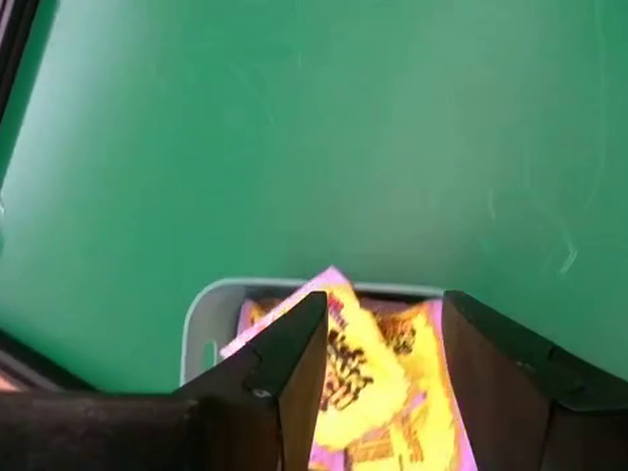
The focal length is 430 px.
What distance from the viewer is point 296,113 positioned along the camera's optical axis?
280 millimetres

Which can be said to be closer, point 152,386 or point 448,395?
point 448,395

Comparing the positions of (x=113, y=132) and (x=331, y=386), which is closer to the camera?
(x=331, y=386)

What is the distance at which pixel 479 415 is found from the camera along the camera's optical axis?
79 millimetres

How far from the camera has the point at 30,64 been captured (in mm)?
363

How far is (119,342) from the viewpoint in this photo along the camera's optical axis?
312 mm

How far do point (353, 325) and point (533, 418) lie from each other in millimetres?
135

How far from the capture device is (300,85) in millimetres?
281

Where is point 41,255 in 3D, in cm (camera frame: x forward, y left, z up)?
(34.4, 21.6, -1.6)

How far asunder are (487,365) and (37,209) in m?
0.376

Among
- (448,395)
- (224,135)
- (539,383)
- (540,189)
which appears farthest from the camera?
(224,135)

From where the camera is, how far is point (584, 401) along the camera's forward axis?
2.11 inches

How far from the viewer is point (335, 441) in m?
0.195

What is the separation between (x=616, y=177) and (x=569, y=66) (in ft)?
0.219

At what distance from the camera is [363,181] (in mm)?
262

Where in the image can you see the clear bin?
[204, 321]

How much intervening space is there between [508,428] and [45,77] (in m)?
0.416

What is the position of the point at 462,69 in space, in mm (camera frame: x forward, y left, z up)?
(247, -88, 98)
